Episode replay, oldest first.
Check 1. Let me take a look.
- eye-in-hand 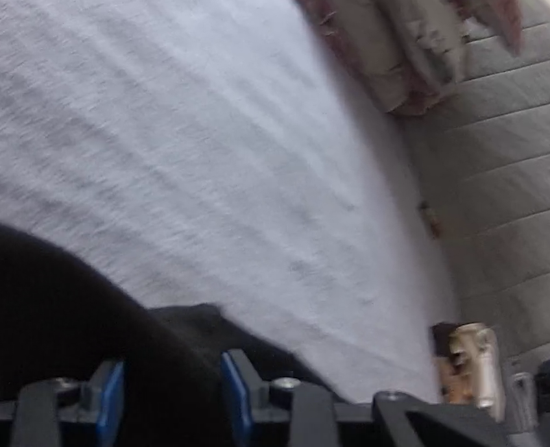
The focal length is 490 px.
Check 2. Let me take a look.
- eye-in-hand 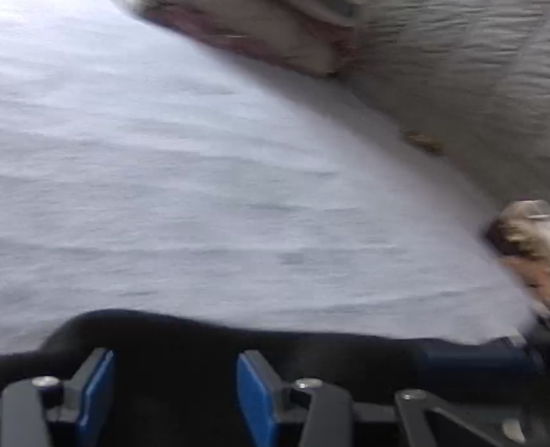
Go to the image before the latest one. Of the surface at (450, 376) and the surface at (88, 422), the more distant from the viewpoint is the surface at (450, 376).
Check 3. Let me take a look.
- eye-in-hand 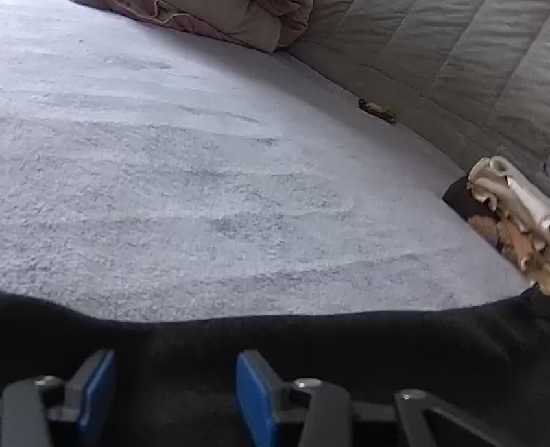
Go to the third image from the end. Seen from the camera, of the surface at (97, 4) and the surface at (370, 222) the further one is the surface at (370, 222).
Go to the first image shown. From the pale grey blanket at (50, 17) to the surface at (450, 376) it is 0.661 metres.
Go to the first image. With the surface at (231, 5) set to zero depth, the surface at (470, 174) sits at 0.578 metres.
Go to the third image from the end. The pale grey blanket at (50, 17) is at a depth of 0.231 metres.
